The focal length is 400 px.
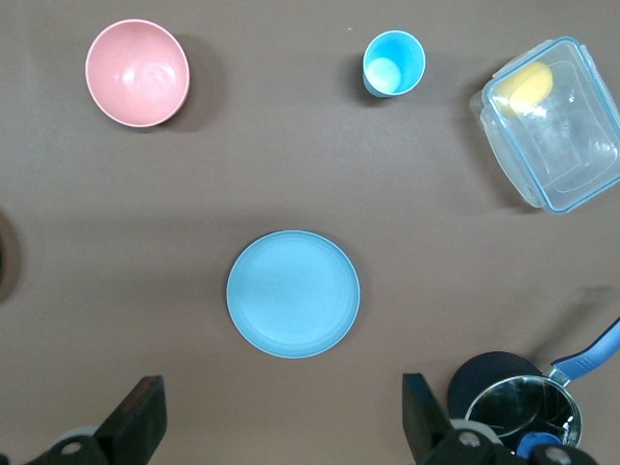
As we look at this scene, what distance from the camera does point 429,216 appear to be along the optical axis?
0.602 meters

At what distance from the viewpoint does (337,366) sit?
0.643 meters

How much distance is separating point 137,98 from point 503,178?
1.779 feet

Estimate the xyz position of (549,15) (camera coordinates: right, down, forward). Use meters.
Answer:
(0.333, -0.302, 0.554)

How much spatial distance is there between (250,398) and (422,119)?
510 mm

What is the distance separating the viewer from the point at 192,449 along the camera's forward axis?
0.670 metres

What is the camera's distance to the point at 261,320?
24.65 inches

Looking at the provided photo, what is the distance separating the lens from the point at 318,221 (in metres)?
0.605

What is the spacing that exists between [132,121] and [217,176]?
0.135 metres

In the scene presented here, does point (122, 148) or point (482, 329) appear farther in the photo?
point (482, 329)

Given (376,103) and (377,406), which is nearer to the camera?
(376,103)

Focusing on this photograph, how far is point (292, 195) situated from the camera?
59.9cm

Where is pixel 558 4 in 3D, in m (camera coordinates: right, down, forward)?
(0.343, -0.315, 0.551)

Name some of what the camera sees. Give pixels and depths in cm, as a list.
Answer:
- light blue plate (294, 293): 62.0 cm

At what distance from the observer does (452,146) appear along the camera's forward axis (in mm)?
585

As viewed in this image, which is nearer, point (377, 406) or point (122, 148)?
point (122, 148)

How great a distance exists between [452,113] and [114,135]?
0.493 meters

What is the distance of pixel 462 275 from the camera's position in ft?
2.020
